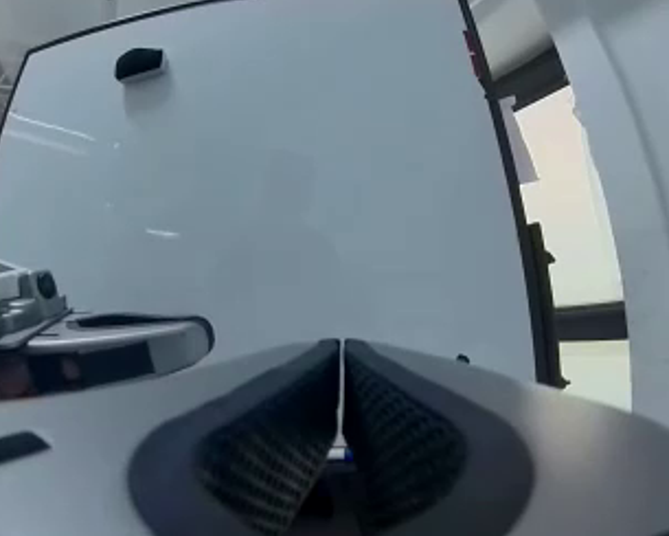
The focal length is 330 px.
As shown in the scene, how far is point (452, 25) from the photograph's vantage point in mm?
525

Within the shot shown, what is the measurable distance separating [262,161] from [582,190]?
98.6 cm

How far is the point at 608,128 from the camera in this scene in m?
0.550

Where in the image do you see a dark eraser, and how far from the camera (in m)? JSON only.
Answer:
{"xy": [141, 64], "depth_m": 0.543}

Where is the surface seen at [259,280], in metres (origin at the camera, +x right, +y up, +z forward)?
(-0.118, -0.021, 0.530)

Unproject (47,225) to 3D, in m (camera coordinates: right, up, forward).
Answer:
(-0.602, 0.054, 0.570)

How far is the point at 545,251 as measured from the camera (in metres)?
0.484

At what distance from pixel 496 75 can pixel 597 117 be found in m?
0.587

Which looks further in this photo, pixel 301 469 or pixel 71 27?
pixel 71 27

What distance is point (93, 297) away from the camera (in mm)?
551

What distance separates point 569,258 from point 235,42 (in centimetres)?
115.9

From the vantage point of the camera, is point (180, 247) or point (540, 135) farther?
point (540, 135)

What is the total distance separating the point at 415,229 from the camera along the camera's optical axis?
0.514 meters

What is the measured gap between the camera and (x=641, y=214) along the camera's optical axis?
523 millimetres

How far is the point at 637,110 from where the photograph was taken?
501mm

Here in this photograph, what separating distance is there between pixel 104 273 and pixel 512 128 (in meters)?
0.800

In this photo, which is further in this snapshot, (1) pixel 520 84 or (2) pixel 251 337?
(1) pixel 520 84

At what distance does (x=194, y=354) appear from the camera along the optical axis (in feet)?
0.638
